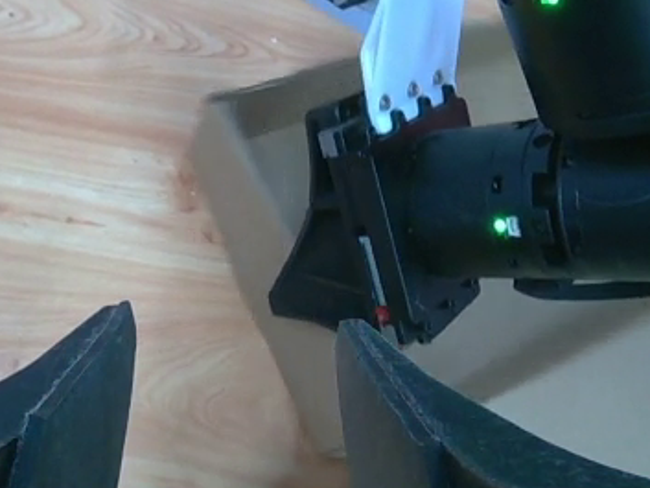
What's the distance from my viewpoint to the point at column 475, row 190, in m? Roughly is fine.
about 0.25 m
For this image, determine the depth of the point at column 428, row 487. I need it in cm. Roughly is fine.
about 8 cm
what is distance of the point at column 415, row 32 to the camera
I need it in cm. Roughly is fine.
about 26 cm
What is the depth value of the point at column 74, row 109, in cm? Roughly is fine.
about 40 cm
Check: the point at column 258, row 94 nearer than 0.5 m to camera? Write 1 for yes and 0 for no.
1
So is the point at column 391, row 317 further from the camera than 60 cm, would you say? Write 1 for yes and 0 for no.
0
